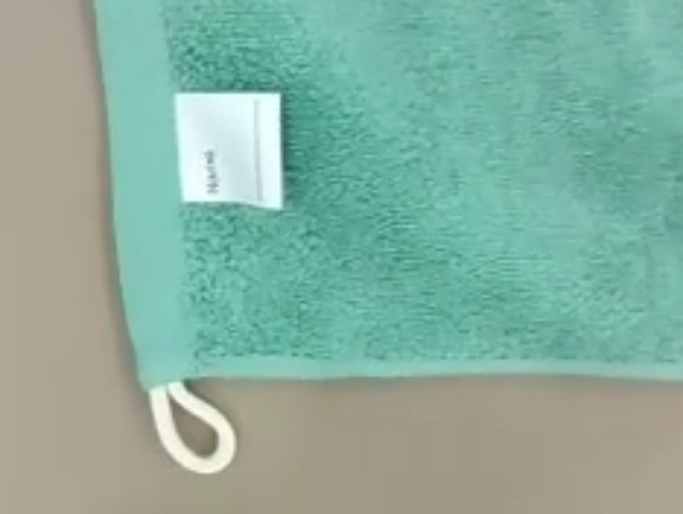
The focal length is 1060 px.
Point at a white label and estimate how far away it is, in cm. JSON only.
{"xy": [229, 129], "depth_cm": 28.7}
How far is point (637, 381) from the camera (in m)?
0.314
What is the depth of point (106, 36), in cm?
28.0
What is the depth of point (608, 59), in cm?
28.1
